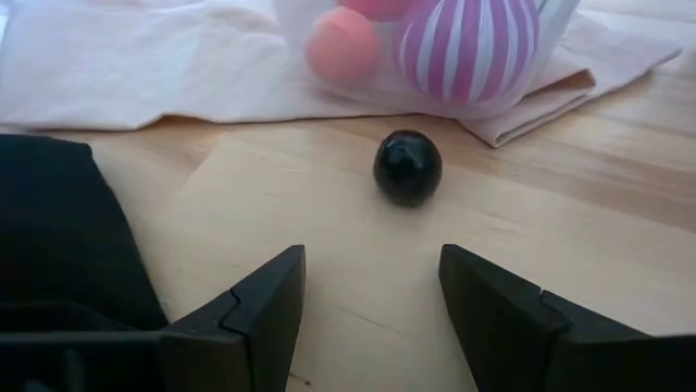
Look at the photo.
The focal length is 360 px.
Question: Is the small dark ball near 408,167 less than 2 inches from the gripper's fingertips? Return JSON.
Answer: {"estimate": true}

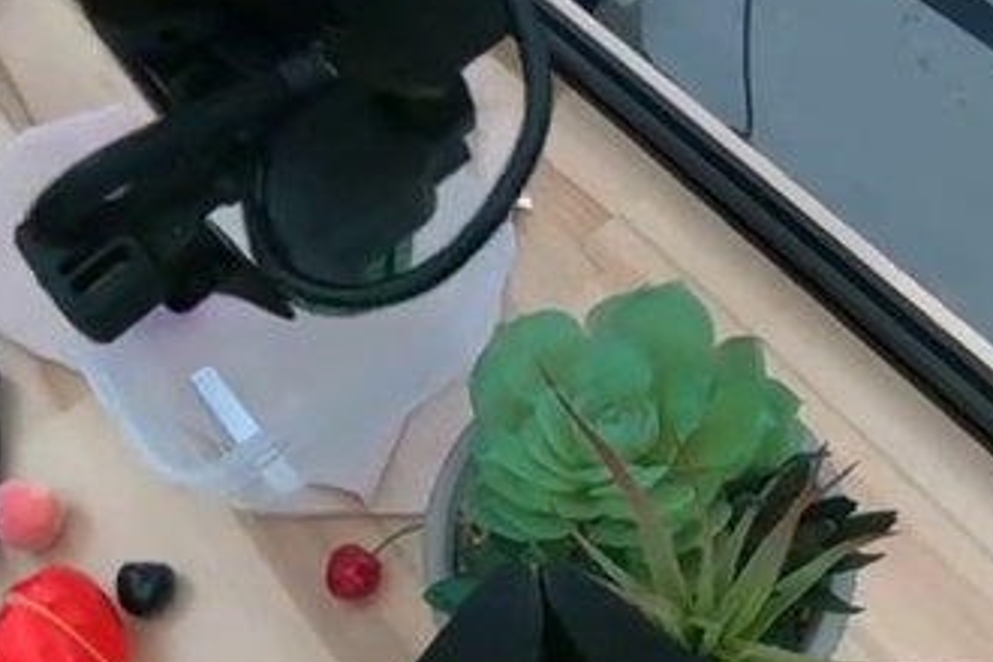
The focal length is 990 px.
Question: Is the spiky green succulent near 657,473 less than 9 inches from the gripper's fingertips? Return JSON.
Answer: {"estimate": true}

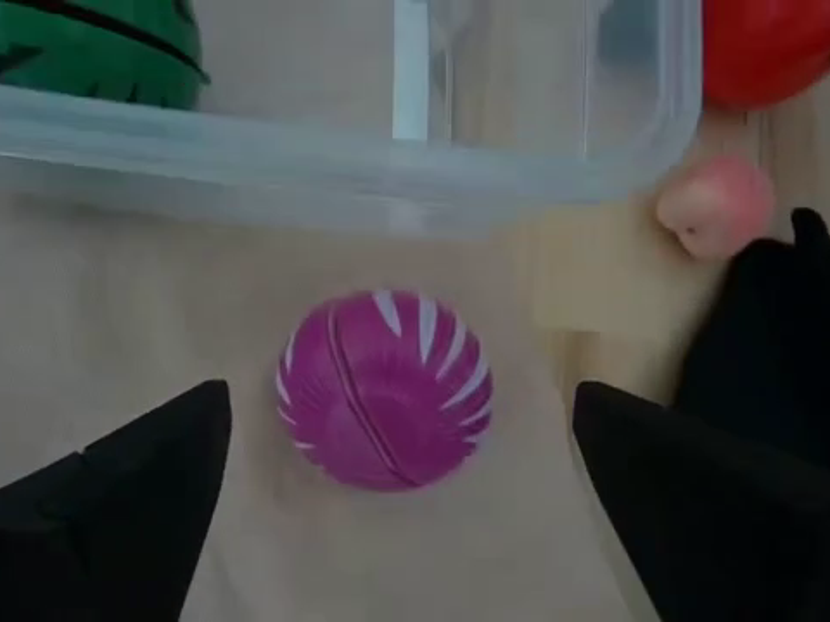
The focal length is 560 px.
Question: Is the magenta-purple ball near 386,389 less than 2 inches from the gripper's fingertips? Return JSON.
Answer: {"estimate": true}

